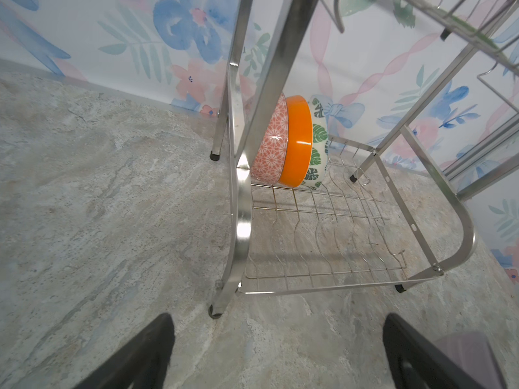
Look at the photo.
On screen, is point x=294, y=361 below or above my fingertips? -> below
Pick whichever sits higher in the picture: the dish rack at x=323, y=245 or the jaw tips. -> the dish rack at x=323, y=245
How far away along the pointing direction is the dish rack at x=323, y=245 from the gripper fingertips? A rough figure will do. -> 23 cm
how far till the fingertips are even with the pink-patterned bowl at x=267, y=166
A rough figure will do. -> 19 cm
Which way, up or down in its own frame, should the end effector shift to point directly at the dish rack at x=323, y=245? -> down
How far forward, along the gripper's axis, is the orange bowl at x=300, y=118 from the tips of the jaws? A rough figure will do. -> 21 cm
